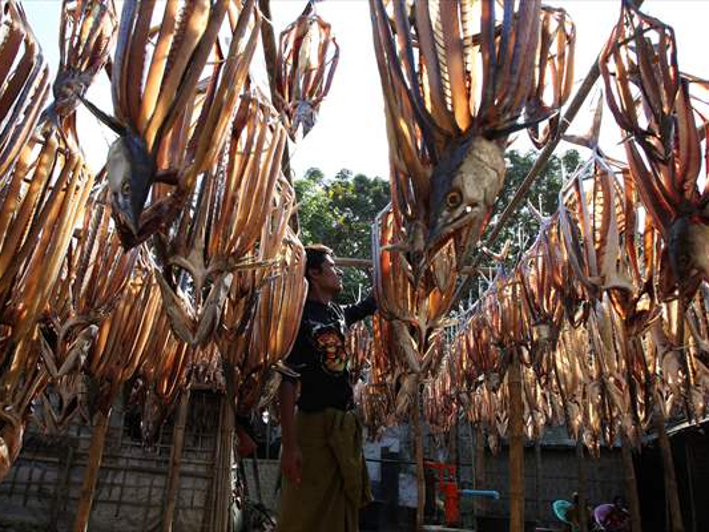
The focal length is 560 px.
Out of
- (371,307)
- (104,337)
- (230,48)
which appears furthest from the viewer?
(371,307)

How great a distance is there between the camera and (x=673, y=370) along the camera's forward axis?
2.78 m

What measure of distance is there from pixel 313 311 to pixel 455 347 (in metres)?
3.92

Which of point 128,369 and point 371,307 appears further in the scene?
point 371,307

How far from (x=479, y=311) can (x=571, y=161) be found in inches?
461

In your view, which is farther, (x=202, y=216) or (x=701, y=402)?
(x=701, y=402)

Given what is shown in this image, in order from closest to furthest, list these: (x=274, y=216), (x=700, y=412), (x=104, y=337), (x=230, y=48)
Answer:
(x=230, y=48), (x=274, y=216), (x=104, y=337), (x=700, y=412)

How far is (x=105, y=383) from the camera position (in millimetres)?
2455

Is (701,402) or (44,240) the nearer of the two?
(44,240)

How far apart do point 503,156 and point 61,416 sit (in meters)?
2.41

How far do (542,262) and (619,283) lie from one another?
3.91 ft

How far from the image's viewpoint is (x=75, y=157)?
171cm

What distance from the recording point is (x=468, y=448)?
45.4 feet

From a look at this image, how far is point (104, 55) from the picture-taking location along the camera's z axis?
1.86 meters

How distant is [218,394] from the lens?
8.16 meters

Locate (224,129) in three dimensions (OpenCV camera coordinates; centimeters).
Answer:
(-30, -31, 128)

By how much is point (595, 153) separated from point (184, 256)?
5.66ft

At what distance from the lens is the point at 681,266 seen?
1.36 m

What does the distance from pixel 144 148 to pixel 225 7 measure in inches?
14.7

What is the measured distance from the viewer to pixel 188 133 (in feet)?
4.25

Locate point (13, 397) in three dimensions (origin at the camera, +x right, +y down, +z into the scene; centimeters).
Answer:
(-118, 45, 191)

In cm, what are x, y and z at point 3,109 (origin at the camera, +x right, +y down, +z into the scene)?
(-88, -39, 139)

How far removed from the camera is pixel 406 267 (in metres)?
1.38
